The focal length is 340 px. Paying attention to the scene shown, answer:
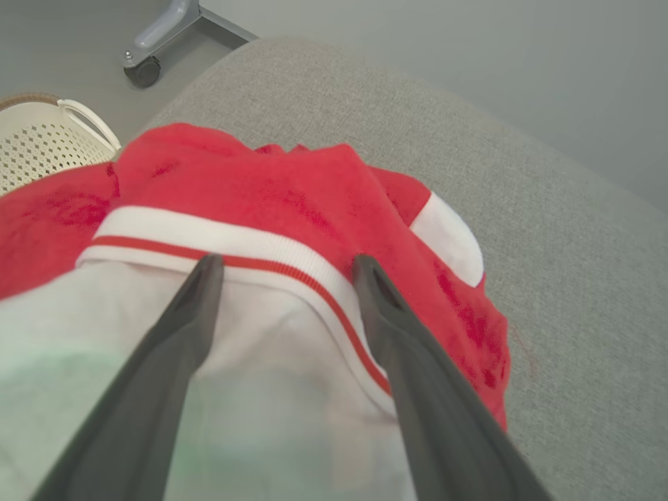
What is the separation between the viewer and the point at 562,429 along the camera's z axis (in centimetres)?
18.1

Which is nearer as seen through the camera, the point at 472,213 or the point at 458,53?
the point at 472,213

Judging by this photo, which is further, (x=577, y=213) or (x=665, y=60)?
(x=665, y=60)

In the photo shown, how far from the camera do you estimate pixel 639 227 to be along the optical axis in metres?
0.255

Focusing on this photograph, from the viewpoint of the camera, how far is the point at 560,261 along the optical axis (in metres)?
0.225

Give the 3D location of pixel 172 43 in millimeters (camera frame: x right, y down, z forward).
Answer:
(-371, -477, 736)

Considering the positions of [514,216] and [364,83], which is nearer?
[514,216]

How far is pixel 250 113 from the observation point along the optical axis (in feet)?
0.800

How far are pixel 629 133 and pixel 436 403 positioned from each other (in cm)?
59.3

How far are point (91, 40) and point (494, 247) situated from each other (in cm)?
98.7

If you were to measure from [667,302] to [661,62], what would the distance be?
0.344m

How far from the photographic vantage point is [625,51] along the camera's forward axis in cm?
41.0

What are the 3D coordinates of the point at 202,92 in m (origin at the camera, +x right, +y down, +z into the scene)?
(-0.100, -0.121, 0.249)

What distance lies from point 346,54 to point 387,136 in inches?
4.03

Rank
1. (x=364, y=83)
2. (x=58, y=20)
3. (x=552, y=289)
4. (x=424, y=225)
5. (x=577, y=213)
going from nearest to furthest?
1. (x=424, y=225)
2. (x=552, y=289)
3. (x=577, y=213)
4. (x=364, y=83)
5. (x=58, y=20)

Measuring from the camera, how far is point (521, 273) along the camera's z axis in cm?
21.5

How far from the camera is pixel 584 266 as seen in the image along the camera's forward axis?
0.745 feet

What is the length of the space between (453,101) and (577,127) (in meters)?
0.340

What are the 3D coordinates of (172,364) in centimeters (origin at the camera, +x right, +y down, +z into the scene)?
(-3.3, 2.3, 6.7)

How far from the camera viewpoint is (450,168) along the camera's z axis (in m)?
0.244

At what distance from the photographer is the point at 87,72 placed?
694mm

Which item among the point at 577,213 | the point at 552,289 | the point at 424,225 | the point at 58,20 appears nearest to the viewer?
the point at 424,225

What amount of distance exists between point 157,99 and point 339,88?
1.877 feet
